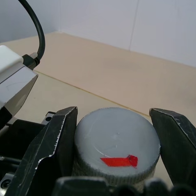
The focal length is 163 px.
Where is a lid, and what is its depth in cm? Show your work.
Location: (116, 149)
Edges: (74, 136), (159, 156)
Size in the image = √((159 − 74)² + (156 − 136)²) = 87 px
Actual size ≈ 4.3 cm
Depth = focal length × actual size / size in the image = 163 × 4.3 / 87 = 8.1 cm
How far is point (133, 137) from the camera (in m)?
0.083
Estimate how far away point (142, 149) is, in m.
0.078
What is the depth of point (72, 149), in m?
0.080
